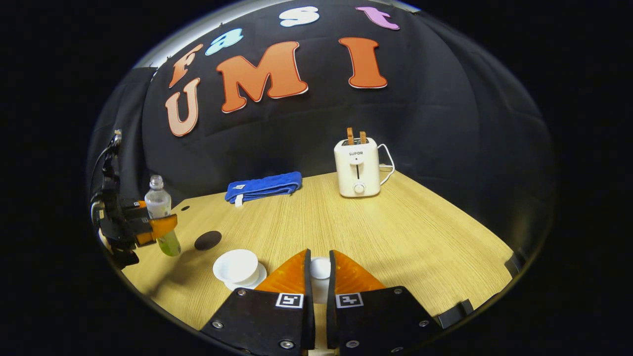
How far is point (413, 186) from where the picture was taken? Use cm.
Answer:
Approximately 42.3 cm.
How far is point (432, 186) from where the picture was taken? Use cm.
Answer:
Approximately 57.6 cm.
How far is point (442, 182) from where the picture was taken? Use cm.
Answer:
Approximately 53.9 cm.
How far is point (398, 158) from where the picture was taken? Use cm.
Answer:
Approximately 62.2 cm.
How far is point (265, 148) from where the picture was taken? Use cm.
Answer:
Approximately 62.5 cm.
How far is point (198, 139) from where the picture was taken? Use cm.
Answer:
Approximately 57.1 cm.
